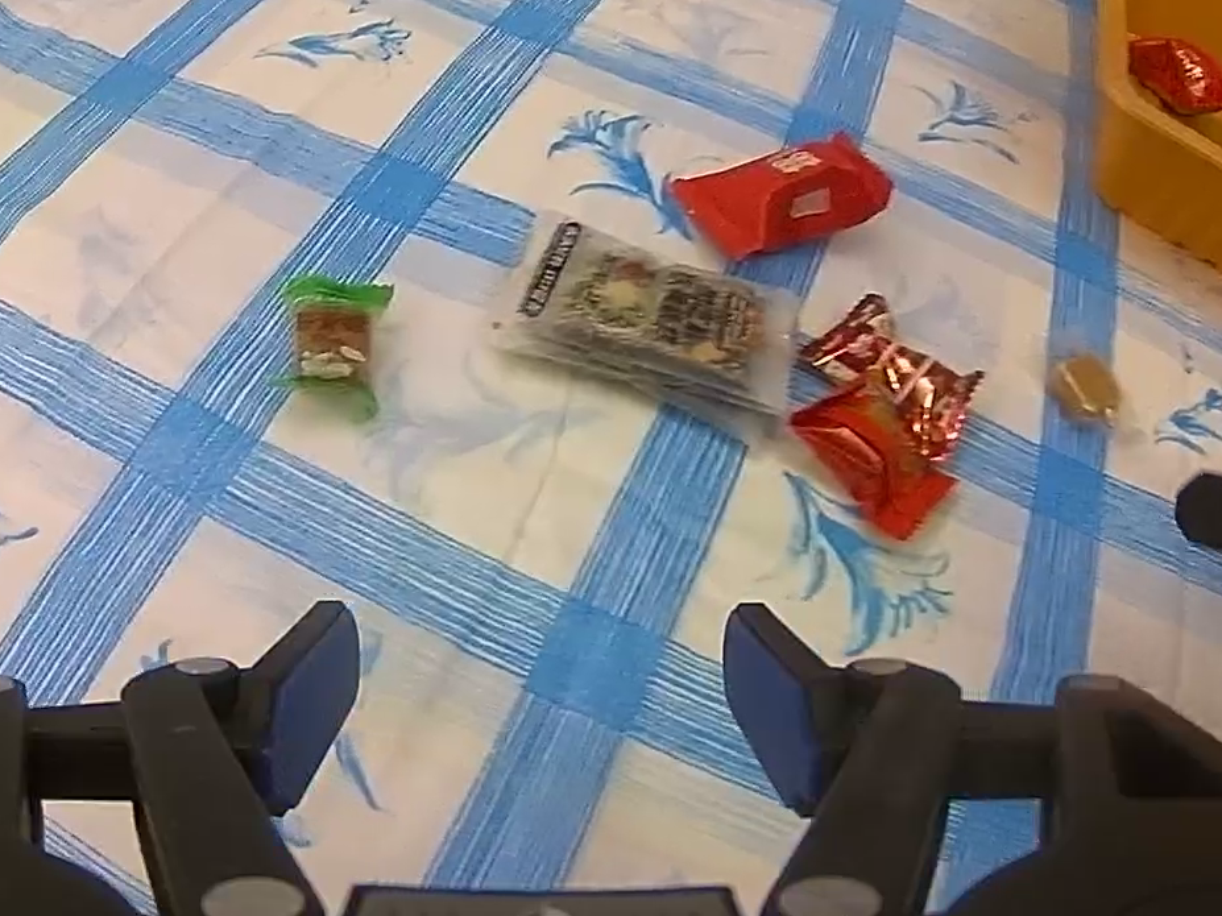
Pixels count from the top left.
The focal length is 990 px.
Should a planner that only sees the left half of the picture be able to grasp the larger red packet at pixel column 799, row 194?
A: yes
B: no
B
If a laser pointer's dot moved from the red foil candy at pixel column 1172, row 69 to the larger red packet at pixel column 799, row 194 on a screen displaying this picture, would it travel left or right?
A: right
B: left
B
